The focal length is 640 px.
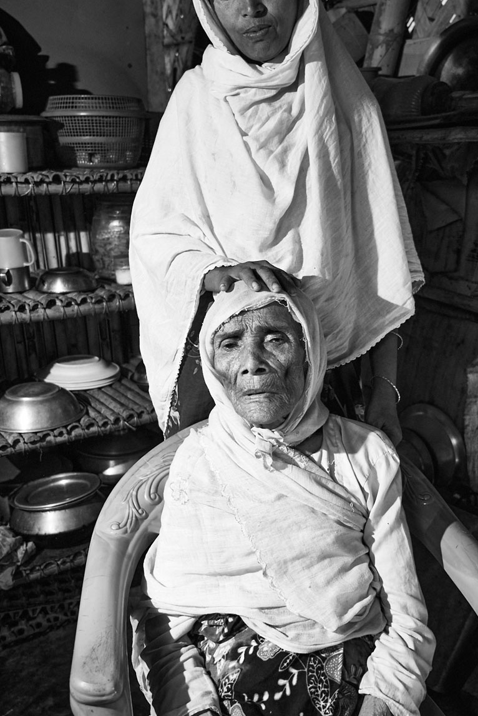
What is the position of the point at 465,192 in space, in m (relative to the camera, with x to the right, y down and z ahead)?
(1.12, -0.81, 3.18)

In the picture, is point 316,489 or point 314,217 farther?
point 314,217

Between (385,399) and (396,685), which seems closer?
(396,685)

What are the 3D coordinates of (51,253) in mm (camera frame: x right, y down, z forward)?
(-981, -542, 3483)

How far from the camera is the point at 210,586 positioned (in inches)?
57.1

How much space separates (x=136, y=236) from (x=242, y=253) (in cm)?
33

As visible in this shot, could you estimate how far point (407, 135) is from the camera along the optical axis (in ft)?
8.71

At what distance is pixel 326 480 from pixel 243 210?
767 mm

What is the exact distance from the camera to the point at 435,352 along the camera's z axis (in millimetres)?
3402

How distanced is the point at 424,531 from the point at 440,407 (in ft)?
5.96

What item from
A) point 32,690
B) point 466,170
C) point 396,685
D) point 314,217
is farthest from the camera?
point 466,170

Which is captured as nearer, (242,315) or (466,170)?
(242,315)

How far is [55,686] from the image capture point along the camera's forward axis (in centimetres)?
260

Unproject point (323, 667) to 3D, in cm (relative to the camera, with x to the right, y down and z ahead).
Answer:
(19, 68, 137)

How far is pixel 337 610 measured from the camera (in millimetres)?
1368

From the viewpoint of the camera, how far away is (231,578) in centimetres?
145

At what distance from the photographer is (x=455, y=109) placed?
267 cm

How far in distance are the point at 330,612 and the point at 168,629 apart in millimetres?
390

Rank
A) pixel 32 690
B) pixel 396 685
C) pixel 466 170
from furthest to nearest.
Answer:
pixel 466 170 > pixel 32 690 > pixel 396 685

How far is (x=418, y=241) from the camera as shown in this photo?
11.1 ft

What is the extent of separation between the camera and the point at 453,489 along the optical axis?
3.22 metres

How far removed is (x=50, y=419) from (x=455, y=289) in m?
2.04

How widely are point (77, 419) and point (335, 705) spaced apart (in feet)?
6.28
